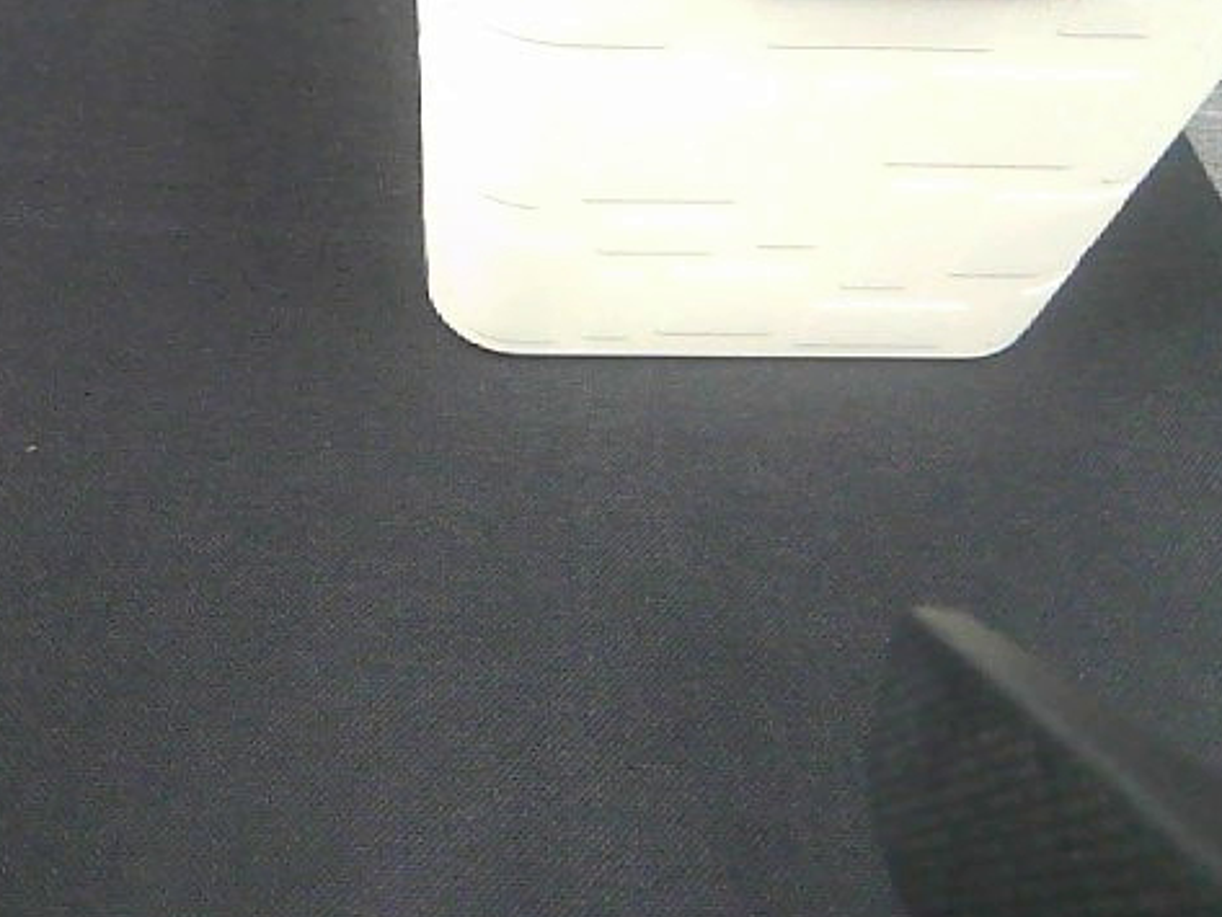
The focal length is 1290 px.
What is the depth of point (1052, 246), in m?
0.396
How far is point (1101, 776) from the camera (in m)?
0.082
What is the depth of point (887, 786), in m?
0.109
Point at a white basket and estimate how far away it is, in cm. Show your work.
Location: (719, 153)
Edges: (422, 74), (1220, 74)
Apparent size = 1220 - 422 = 798 px
Physical size ≈ 20.6 cm
Distance = focal length × physical size / apparent size = 1290 × 20.6 / 798 = 33.3 cm
